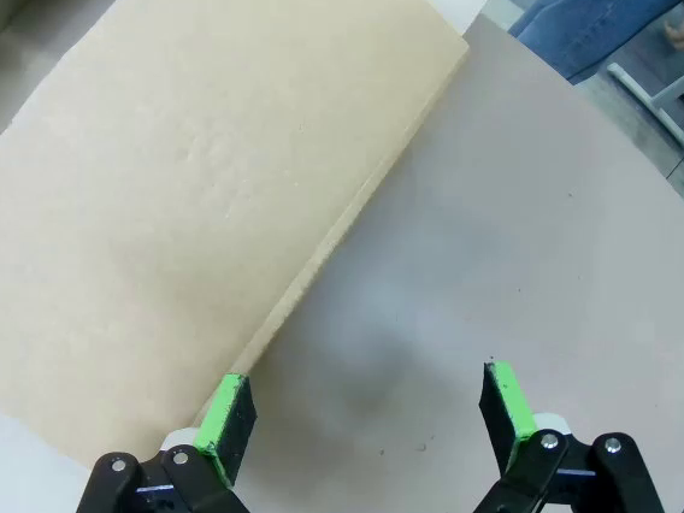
Query: What distance is there between the surface at x=107, y=506 and the surface at x=606, y=102?
A: 289.0 cm
B: 177.7 cm
Result: B
Query: Find the distance between the surface at x=135, y=117 and the camera.
A: 22.8 cm
B: 12.8 cm
Result: B
Query: Give the depth of the surface at x=18, y=335 relative to the camera.
A: 11.4 cm
B: 4.9 cm
C: 7.5 cm
Result: A
Query: Could you estimate how far the surface at x=95, y=87 is from the camera?
A: 6.0 cm
B: 12.2 cm
Result: B
Query: Range to the surface at x=541, y=384?
A: 26.6 cm
B: 53.9 cm
Result: A
Query: How far back from the lens is the surface at x=395, y=265?
A: 12.1 cm
B: 26.7 cm
C: 39.6 cm
D: 17.9 cm
Result: B
Query: The surface at x=107, y=506 is how far from the camera?
A: 3.1 cm
B: 7.2 cm
C: 2.0 cm
D: 4.7 cm
Result: B
Query: The surface at x=606, y=102 — depth?
A: 30.9 cm
B: 64.8 cm
C: 136.2 cm
Result: C
